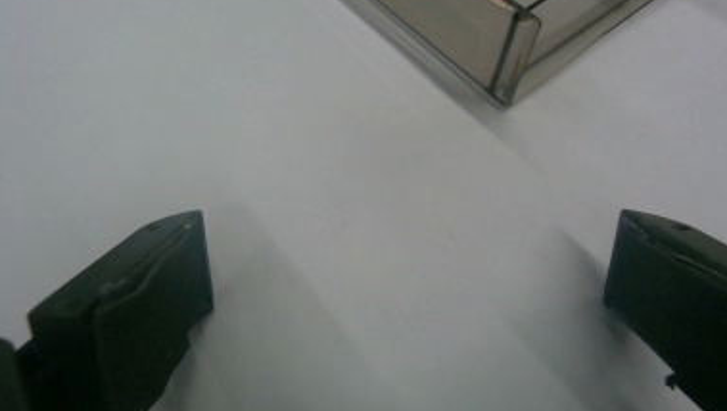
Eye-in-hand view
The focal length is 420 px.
please estimate depth for the spot located at (511, 50)
(Unit: cm) No need to be exact. Return JSON.
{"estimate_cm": 11}
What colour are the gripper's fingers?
The gripper's fingers are black.
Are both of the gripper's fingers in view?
Yes, both are
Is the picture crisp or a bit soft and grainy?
A bit soft and grainy
Does the surface at (543, 8) sit beyond the 9 centimeters mark from the camera? Return JSON.
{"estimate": true}
